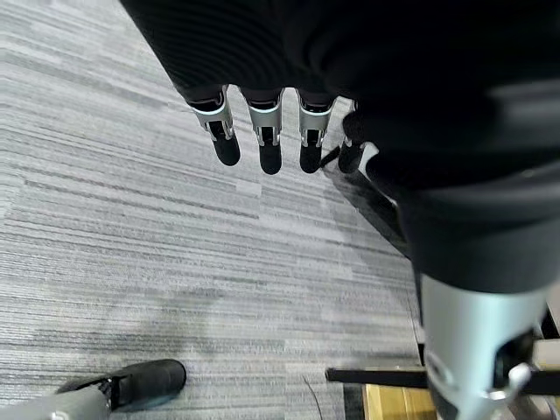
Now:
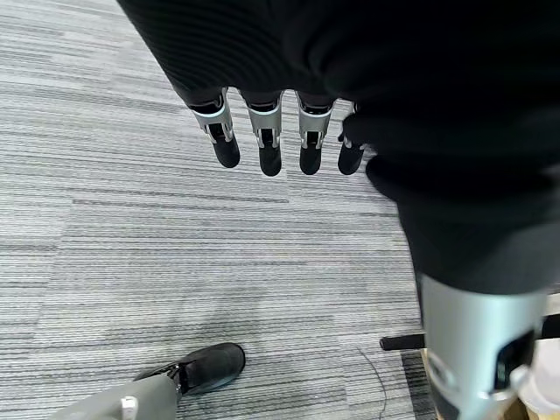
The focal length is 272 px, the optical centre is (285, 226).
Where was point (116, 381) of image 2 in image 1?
[38, 388]
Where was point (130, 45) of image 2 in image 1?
[122, 30]
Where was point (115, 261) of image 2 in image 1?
[61, 254]
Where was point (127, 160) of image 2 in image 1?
[95, 148]
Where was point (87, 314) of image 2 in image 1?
[18, 309]
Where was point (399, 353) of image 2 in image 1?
[342, 385]
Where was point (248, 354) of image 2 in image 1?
[189, 373]
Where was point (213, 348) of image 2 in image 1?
[153, 364]
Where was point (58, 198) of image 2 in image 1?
[8, 175]
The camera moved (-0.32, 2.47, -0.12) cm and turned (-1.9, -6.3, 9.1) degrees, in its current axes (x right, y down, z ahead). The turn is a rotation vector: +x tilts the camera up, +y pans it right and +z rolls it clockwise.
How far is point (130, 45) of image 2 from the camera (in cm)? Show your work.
Match in image 1: (122, 30)
Lens distortion: small
With the camera's turn undone = (122, 30) rotated by (1.9, 6.3, -9.1) degrees = (129, 54)
Parallax in y = 54 - 45 = 9 px, too small to triangulate
Depth by eye ≈ 79.1 cm
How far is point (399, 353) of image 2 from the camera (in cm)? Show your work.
Match in image 1: (342, 385)
Lens distortion: small
With the camera's turn undone = (342, 385) rotated by (1.9, 6.3, -9.1) degrees = (397, 365)
Parallax in y = 365 - 353 = 12 px
Pixels from centre = 365 - 226 = 139 px
Depth = (focal length · move down - pixels from centre · move ahead) / parallax = (272 · 2.47 - 139 · (-0.12)) / 12 = (671.84 - (-16.68)) / 12 = 688.52 / 12 = 57.4 cm
